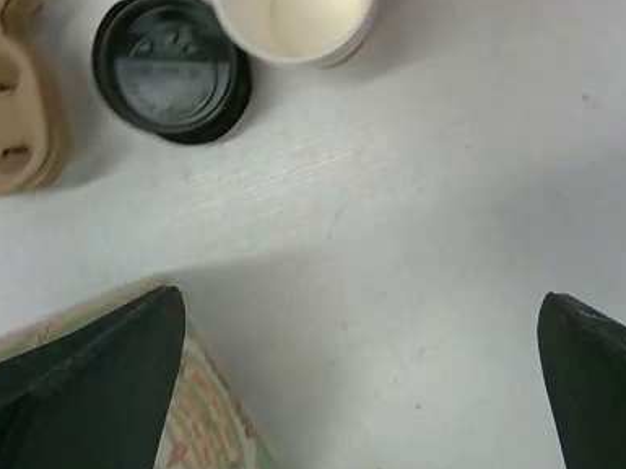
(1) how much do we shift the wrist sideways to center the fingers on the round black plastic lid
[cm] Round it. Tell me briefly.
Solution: Probably 13 centimetres left.
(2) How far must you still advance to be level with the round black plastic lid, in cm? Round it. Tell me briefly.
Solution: The round black plastic lid: 26 centimetres.
